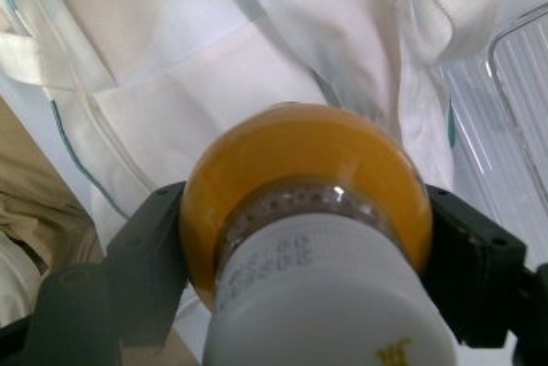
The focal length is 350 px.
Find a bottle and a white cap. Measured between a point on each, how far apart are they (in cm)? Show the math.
Bottle: at (307, 213), depth ≈ 6.7 cm
White cap: at (326, 311), depth ≈ 5.1 cm
Difference in the image plane ≈ 1.3 cm
Depth difference = 6.7 - 5.1 = 1.6 cm
Straight-line distance = √(difference in the image plane² + depth difference²) = √(1.3² + 1.6²) = 2.1 cm
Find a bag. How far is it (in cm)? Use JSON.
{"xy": [160, 65], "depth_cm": 25.6}
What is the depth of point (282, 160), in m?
0.075
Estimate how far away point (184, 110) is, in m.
0.259
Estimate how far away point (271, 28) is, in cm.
24.4
